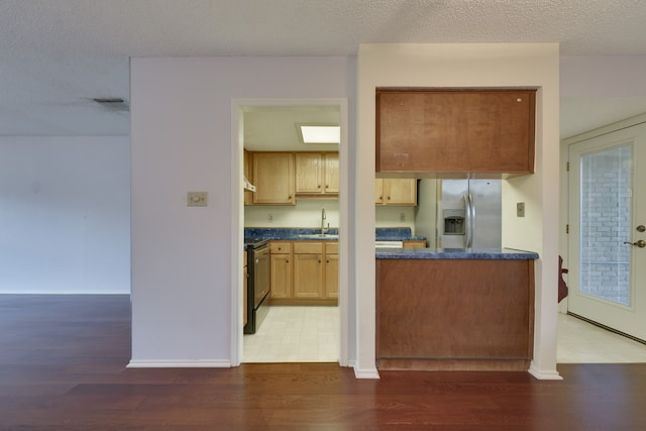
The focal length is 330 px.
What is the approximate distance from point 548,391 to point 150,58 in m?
3.50

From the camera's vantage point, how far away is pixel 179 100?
94.3 inches

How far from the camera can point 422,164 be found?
2336mm

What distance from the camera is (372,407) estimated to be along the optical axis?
74.7 inches

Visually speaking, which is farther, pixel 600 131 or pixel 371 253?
pixel 600 131

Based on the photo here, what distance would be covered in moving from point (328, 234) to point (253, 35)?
3.17 metres

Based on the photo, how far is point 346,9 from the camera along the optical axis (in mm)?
1852

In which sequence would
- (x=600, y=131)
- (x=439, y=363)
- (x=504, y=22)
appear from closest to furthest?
(x=504, y=22) → (x=439, y=363) → (x=600, y=131)

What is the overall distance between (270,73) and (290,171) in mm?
2330

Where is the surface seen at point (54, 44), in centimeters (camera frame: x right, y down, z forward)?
(-178, -113, 219)

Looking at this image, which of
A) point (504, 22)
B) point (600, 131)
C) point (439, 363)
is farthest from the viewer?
point (600, 131)

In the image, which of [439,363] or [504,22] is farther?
[439,363]

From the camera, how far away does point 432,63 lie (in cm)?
226

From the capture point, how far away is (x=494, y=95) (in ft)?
7.61

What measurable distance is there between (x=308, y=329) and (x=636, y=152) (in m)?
3.44

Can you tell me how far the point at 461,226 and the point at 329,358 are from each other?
2.21m

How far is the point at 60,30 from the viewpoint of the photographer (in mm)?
2025

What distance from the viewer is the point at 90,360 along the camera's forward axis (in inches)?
99.0

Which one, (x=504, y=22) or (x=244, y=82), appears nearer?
(x=504, y=22)

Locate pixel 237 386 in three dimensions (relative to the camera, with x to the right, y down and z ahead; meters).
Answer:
(-0.55, 1.10, 2.14)

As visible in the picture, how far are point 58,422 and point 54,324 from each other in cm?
207

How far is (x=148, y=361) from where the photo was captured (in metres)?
2.40

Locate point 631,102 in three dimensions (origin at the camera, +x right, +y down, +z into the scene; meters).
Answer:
(2.38, -0.87, 2.55)
